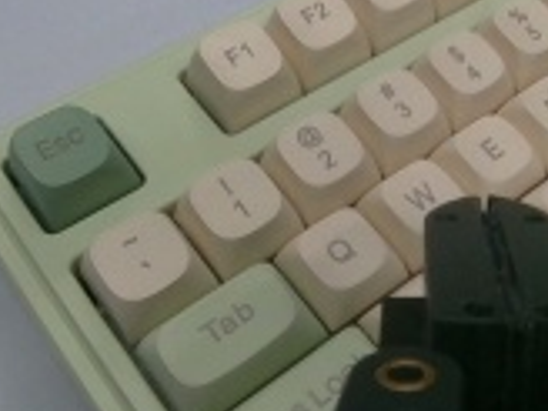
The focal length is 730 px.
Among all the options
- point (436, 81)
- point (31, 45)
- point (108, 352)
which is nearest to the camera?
point (108, 352)

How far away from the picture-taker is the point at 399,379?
6.7 centimetres

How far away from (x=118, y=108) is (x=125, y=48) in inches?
2.32

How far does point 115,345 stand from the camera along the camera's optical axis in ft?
0.421

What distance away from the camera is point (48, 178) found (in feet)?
0.448

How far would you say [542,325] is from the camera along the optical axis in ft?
0.221

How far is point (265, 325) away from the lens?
12.3cm

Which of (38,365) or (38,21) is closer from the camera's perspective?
(38,365)

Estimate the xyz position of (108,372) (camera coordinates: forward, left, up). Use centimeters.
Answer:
(12.6, 2.7, -2.8)

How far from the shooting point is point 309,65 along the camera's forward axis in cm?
15.3

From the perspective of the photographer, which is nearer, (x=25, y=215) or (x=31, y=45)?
(x=25, y=215)

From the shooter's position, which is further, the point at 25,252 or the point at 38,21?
the point at 38,21

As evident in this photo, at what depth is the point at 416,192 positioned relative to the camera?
135 mm

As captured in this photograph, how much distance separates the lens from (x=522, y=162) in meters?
0.139

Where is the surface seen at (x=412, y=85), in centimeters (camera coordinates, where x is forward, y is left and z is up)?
(14.6, -2.8, 2.5)

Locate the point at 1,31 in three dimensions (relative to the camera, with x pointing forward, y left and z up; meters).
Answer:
(0.216, 0.073, 0.048)

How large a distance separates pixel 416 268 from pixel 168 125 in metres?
0.058

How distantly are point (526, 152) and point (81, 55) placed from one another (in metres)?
0.126

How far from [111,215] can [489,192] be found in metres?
0.071

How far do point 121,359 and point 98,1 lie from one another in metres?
0.128

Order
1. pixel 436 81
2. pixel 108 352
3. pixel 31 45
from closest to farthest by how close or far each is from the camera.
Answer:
pixel 108 352
pixel 436 81
pixel 31 45

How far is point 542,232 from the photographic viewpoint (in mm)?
82

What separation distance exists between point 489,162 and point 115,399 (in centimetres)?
8.0
